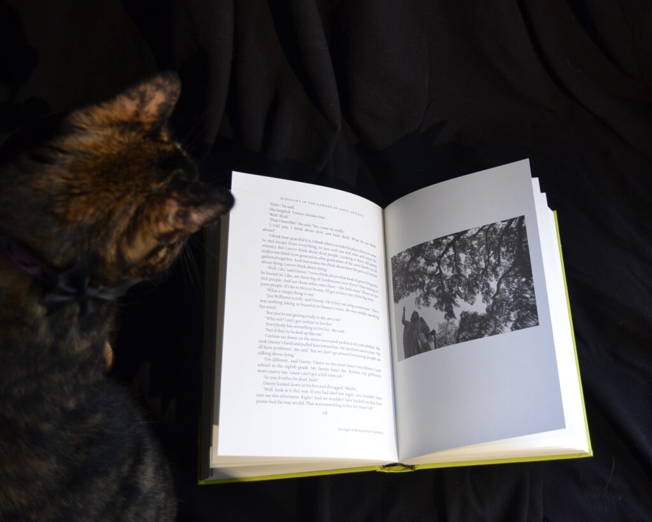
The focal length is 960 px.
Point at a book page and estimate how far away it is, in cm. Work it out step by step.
Location: (470, 312)
Edges: (468, 177), (473, 443)
Span in pixels = sqrt((473 - 468)**2 + (443 - 177)**2) = 266 px
Real span ~ 20.6 cm
Depth = focal length * real span / span in pixels = 960 * 20.6 / 266 = 74.3 cm
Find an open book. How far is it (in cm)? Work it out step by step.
Location: (388, 330)
Edges: (206, 344), (568, 317)
Span in pixels = sqrt((568 - 206)**2 + (344 - 317)**2) = 363 px
Real span ~ 27.9 cm
Depth = focal length * real span / span in pixels = 960 * 27.9 / 363 = 73.8 cm
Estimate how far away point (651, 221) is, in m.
0.836
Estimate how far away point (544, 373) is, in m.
0.704
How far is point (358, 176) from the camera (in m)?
0.867
